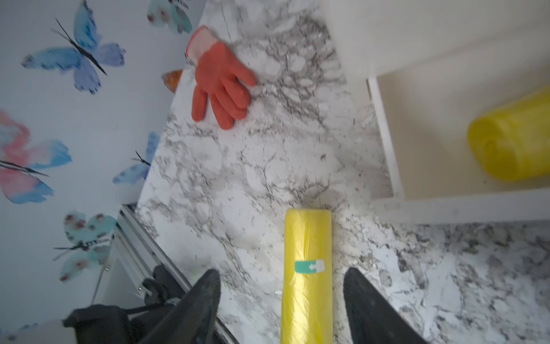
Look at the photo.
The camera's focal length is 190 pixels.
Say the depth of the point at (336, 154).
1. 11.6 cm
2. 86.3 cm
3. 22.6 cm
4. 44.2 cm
3
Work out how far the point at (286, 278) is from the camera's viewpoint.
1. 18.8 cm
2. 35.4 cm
1
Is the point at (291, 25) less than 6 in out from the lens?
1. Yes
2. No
2
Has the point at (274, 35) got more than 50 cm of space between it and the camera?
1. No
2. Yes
1
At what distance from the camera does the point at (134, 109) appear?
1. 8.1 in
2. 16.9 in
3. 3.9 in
2
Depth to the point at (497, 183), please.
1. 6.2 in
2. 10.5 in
1
